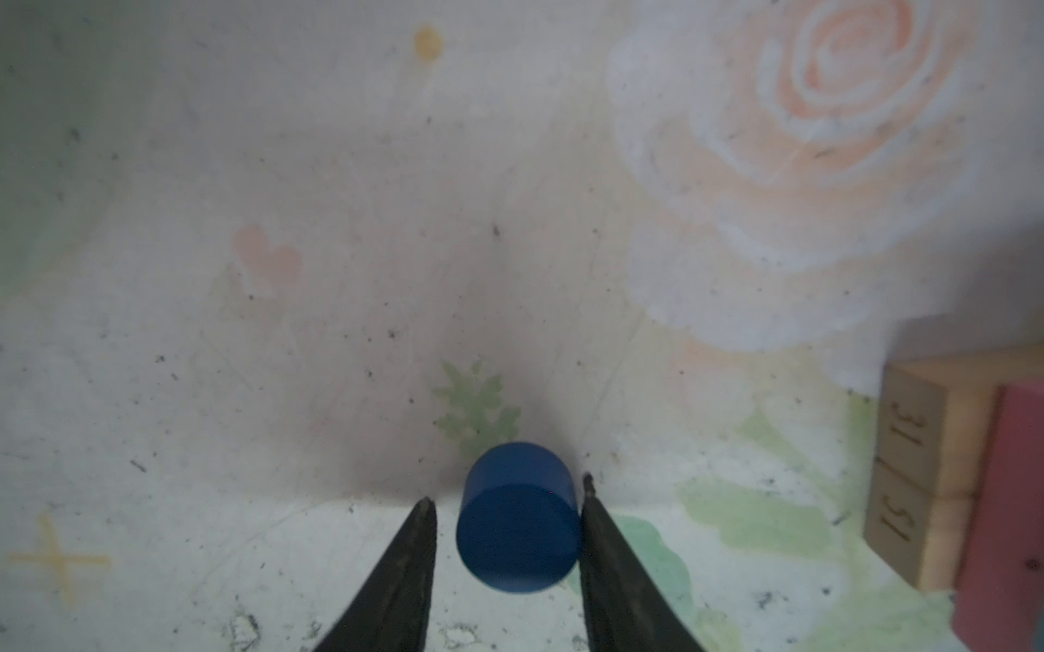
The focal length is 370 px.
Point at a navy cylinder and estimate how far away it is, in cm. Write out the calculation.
Location: (520, 519)
Opposite edges: (459, 517), (578, 517)
Size in pixels = 578 - 459 = 119 px
Actual size ≈ 2.8 cm
Depth = focal length × actual size / size in pixels = 370 × 2.8 / 119 = 8.7 cm
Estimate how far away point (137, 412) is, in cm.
10.0
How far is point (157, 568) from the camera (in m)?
0.112
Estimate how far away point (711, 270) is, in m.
0.086
